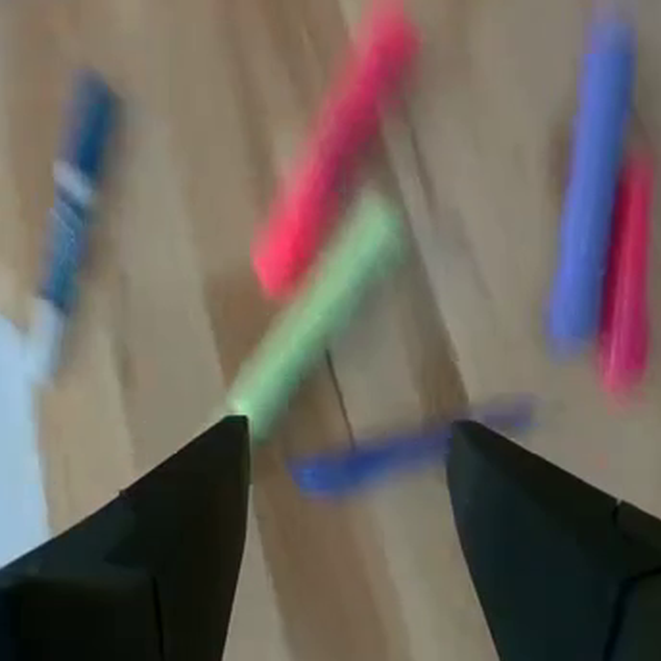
Relative to my fingertips, how far to the side is the green marker @ (310, 319)? I need it in cm. 0.8 cm left.
How far apart sideways are the gripper tips and the short purple marker @ (406, 450), and in what direction? I need it in cm. 2.6 cm right.
What advance is still needed to bring the fingertips level with the green marker @ (310, 319)? I need it in cm. Approximately 11.9 cm.
Quick check: fingertips to the short purple marker @ (406, 450), along the approach axis, how far? I need it in cm. Approximately 10.1 cm.
